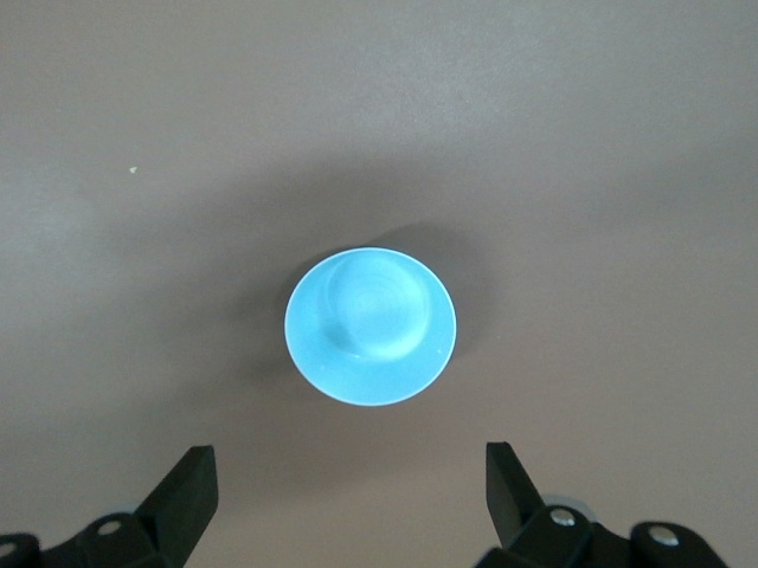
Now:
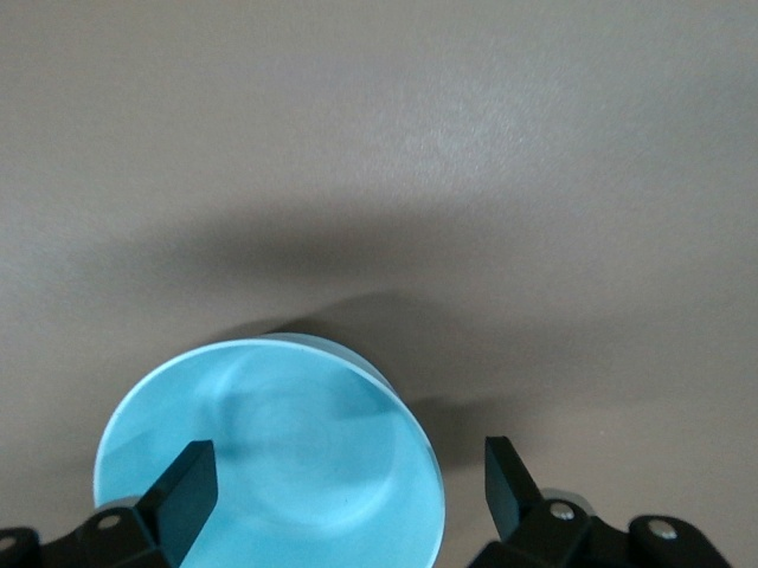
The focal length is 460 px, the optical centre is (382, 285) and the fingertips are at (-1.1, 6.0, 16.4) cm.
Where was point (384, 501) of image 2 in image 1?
[424, 337]
